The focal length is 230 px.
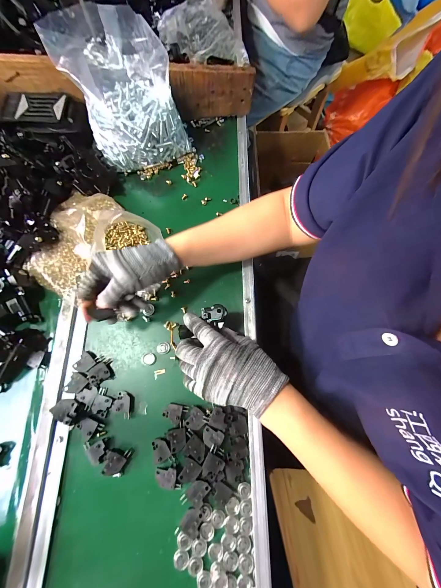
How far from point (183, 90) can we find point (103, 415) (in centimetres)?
55.6

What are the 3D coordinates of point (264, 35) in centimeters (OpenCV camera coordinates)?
(12.6, -73.1, 63.2)

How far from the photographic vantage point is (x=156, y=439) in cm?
31.0

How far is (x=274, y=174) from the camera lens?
81.5 centimetres

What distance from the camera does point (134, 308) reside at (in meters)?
0.301

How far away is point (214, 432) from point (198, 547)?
0.128 meters

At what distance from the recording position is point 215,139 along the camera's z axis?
458 mm

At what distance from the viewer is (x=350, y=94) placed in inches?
40.05

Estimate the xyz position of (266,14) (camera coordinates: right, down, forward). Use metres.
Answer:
(0.127, -0.762, 0.608)

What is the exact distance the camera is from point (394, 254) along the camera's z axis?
7.20 inches

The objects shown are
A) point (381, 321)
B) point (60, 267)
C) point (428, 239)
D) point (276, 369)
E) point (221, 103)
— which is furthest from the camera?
point (221, 103)

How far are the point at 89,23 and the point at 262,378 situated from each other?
566 mm

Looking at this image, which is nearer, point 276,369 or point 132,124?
point 276,369

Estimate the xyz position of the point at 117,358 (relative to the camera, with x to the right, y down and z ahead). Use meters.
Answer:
(-0.156, 0.097, 0.347)

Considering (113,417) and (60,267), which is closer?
(113,417)

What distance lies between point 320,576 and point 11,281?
0.779 metres

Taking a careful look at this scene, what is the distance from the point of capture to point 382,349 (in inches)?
7.68

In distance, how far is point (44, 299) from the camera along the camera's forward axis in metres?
0.367

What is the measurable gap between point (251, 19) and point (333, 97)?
0.558 m

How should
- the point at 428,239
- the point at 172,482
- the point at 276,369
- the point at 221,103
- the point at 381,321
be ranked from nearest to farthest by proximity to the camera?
the point at 428,239 → the point at 381,321 → the point at 276,369 → the point at 172,482 → the point at 221,103

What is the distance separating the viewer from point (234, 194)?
419 mm

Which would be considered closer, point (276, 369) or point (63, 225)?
point (276, 369)

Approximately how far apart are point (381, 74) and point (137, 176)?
1.052 meters
